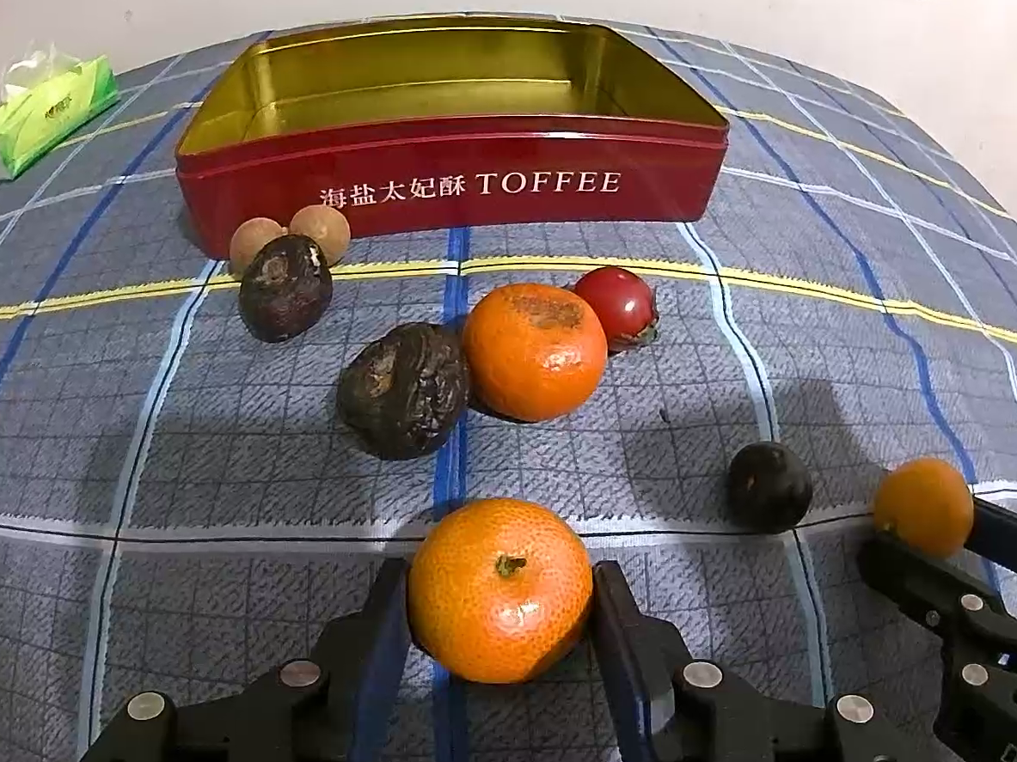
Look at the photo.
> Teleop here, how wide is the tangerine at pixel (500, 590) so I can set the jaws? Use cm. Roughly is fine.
4 cm
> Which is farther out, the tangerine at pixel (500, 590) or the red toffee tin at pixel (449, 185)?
the red toffee tin
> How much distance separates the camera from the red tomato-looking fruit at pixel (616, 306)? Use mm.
158 mm
